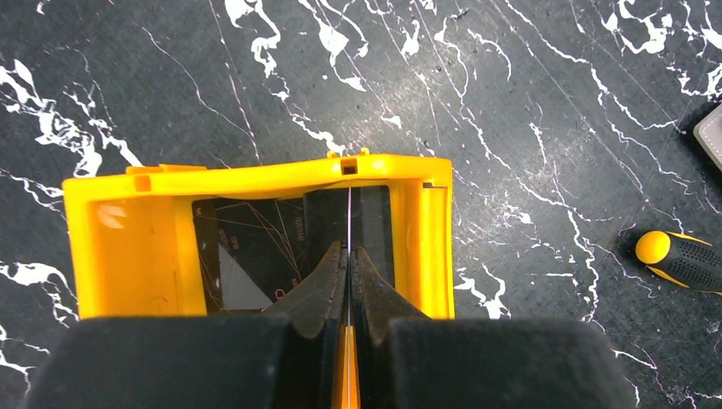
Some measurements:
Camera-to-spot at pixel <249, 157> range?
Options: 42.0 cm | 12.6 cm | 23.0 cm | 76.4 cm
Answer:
23.0 cm
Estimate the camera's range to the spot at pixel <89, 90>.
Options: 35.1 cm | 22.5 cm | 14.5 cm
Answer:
22.5 cm
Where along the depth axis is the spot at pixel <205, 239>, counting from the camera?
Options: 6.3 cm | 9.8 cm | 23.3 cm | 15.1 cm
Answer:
23.3 cm
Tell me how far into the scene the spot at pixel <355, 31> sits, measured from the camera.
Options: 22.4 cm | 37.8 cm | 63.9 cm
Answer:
22.4 cm
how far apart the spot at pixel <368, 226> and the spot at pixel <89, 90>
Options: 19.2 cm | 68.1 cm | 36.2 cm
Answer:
19.2 cm
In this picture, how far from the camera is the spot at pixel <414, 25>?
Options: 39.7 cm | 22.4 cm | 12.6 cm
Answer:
22.4 cm
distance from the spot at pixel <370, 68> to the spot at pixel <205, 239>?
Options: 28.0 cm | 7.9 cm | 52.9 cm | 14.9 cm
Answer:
14.9 cm
